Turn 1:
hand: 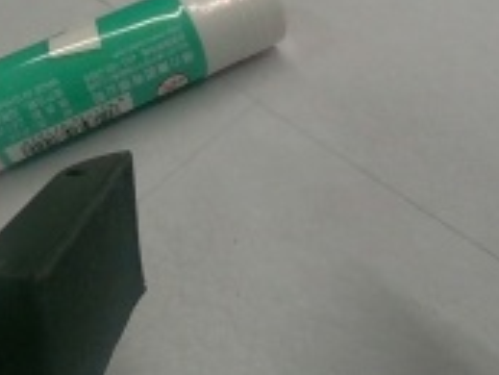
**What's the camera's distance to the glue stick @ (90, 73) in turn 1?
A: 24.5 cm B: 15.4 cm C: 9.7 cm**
B

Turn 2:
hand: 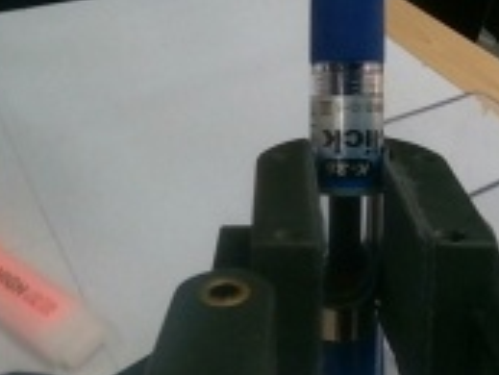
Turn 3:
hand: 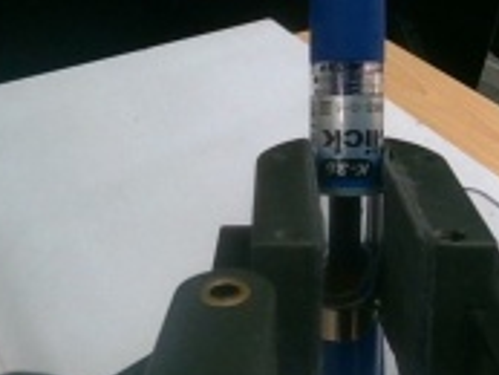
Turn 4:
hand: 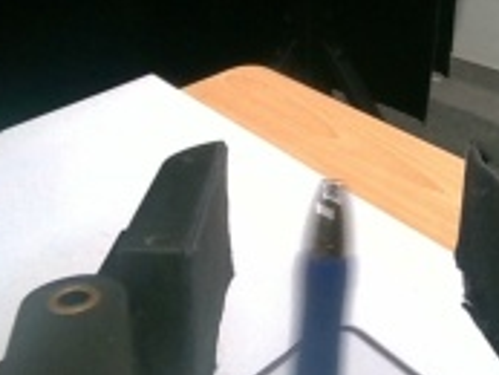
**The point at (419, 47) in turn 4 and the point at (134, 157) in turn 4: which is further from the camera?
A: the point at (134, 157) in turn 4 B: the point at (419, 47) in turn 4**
B

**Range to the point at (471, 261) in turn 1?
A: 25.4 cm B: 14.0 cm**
B

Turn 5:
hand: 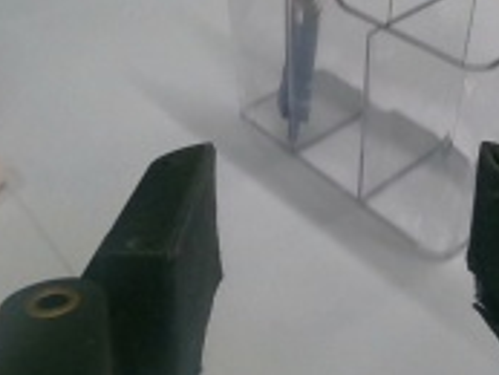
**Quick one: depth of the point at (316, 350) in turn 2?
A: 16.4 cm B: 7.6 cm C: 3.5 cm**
B

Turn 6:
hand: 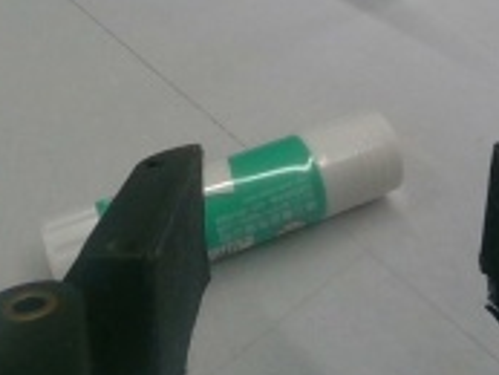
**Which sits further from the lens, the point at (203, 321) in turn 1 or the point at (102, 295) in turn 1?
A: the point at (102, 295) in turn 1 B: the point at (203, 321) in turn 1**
B

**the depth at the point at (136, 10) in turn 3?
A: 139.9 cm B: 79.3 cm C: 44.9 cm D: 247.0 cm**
B

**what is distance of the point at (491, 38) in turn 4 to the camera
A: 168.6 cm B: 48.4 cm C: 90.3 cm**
A

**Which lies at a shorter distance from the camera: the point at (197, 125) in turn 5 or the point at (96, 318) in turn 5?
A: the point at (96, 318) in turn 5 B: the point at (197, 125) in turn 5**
A

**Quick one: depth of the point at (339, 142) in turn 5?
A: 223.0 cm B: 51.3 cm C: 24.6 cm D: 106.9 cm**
C

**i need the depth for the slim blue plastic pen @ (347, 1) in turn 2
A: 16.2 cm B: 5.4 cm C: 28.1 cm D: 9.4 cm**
D

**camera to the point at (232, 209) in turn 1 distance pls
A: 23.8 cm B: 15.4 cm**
B

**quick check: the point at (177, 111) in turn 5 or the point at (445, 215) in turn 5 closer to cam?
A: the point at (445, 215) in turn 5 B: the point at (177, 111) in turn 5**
A

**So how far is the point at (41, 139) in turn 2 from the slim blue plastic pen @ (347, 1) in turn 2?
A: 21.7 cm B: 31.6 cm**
B

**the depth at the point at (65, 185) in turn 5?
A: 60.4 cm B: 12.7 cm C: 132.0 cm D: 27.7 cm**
D

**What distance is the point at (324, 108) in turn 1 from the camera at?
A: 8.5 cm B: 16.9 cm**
B

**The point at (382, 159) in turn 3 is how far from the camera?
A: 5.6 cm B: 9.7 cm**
B

